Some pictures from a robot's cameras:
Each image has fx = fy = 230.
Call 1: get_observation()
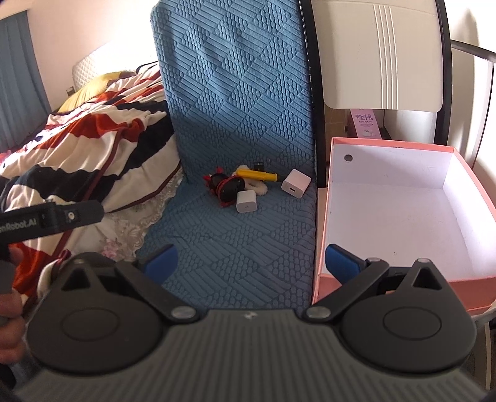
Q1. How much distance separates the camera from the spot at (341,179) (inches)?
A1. Estimated at 20.6 inches.

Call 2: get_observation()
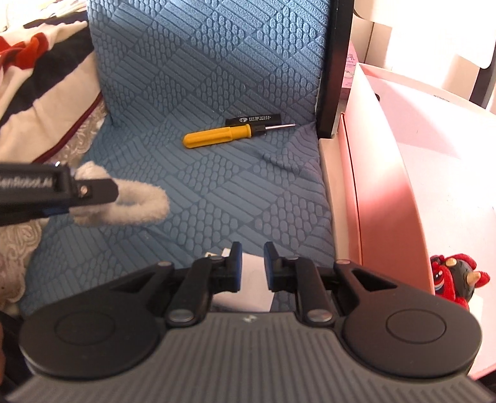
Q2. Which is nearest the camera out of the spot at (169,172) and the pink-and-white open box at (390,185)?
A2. The pink-and-white open box at (390,185) is in front.

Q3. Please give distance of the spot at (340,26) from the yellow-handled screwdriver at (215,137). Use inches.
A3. roughly 9.0 inches

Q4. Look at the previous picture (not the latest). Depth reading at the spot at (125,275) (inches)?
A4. About 2.8 inches.

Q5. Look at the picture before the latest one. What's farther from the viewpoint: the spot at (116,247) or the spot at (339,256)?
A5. It would be the spot at (116,247).

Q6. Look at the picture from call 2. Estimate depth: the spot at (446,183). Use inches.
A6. Close to 10.9 inches.

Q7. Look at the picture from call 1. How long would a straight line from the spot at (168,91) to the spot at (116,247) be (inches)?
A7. It's about 15.6 inches.

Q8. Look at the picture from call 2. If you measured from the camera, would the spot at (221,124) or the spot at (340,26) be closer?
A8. It looks like the spot at (340,26) is nearer.

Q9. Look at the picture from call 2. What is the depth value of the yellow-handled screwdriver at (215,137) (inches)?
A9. It's about 12.5 inches away.

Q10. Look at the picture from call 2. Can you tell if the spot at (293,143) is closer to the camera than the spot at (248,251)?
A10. nope

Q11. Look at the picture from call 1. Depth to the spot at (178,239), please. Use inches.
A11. I'd estimate 18.6 inches.

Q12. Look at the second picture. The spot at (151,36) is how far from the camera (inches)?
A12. Approximately 10.2 inches.

